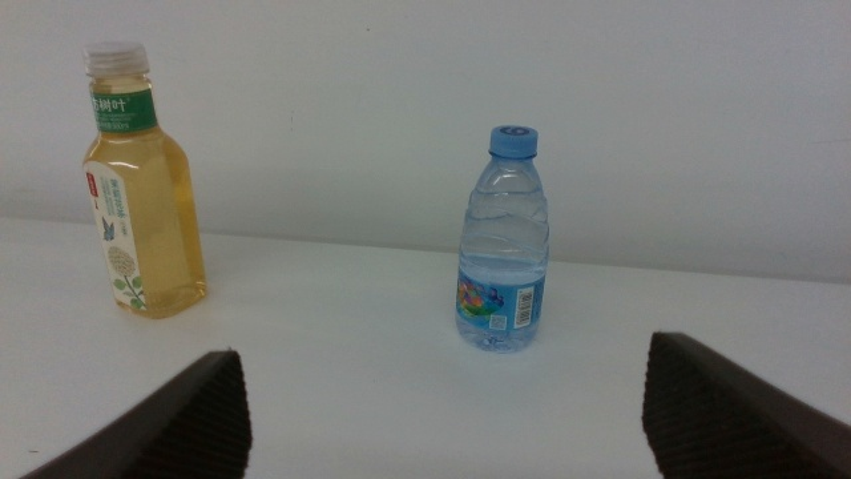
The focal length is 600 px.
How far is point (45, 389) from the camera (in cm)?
40.3
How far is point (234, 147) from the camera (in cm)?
65.9
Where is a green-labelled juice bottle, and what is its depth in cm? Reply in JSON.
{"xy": [134, 164], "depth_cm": 43.6}
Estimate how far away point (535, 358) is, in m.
0.466
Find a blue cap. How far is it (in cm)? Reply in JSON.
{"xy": [512, 139], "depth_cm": 42.5}
